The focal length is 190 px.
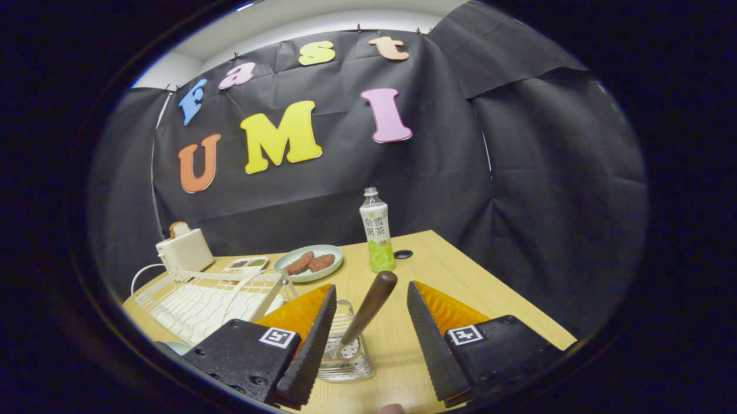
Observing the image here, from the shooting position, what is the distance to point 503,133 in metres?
0.58

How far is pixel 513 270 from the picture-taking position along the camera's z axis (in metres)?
0.62

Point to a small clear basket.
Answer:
(348, 361)

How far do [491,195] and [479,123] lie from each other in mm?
398

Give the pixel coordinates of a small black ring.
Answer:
(402,254)

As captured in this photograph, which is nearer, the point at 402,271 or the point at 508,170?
the point at 402,271

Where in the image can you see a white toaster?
(184,248)

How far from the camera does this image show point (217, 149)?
24.66 inches

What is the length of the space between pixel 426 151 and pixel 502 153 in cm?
34.4

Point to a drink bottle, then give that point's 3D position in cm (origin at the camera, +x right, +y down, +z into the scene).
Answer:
(377, 239), at (1.8, 7.6, 38.4)

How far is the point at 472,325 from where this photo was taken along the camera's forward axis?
0.06 meters

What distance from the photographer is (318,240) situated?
73.4 centimetres

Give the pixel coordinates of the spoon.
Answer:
[368,308]

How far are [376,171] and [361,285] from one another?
1.671ft

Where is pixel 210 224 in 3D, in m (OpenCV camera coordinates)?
(-0.759, 0.091, 0.658)

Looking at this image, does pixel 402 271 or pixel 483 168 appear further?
pixel 483 168

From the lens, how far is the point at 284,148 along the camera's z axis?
0.69m

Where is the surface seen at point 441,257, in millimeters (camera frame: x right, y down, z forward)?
(170, 136, 404)

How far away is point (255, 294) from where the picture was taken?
317 millimetres

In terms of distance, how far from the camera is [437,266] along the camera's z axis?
1.221 ft

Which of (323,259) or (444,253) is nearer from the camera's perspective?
(444,253)

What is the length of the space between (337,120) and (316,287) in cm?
69.3

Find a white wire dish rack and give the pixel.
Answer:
(207, 297)
